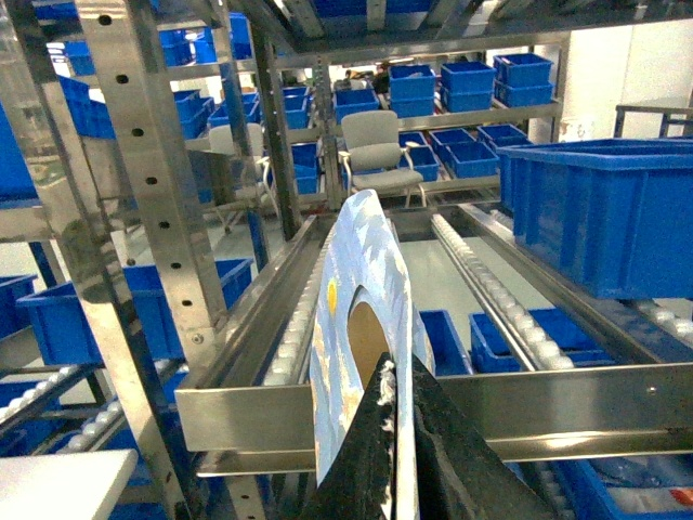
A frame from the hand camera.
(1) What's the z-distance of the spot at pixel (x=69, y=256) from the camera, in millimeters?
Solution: 478
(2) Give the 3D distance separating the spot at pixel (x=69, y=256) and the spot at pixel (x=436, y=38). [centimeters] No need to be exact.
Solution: 98
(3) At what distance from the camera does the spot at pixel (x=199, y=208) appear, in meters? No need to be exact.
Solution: 0.52
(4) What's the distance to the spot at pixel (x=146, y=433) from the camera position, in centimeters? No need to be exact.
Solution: 57
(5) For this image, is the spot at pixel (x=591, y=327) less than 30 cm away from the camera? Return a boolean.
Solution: false
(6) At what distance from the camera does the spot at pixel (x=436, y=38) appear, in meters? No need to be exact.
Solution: 1.08
